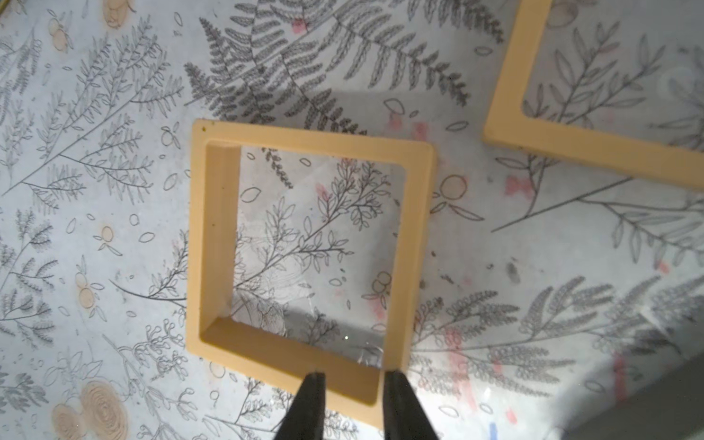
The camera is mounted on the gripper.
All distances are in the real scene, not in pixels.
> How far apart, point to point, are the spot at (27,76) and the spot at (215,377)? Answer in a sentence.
The distance from the spot at (27,76) to the spot at (215,377) is 18.8 cm.
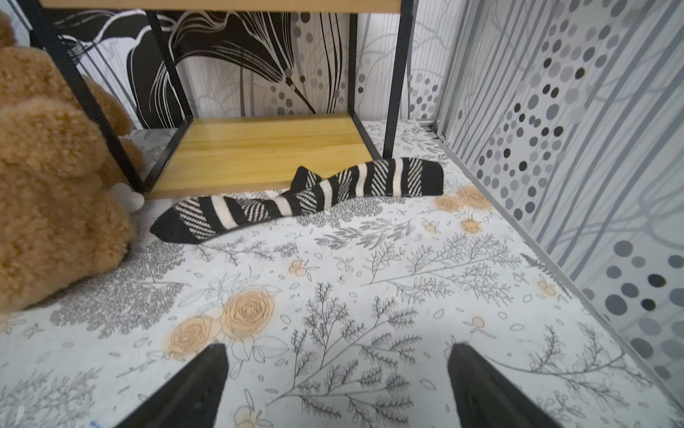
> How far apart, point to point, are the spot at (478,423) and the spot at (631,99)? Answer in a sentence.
The distance from the spot at (478,423) to the spot at (631,99) is 31.9 cm.
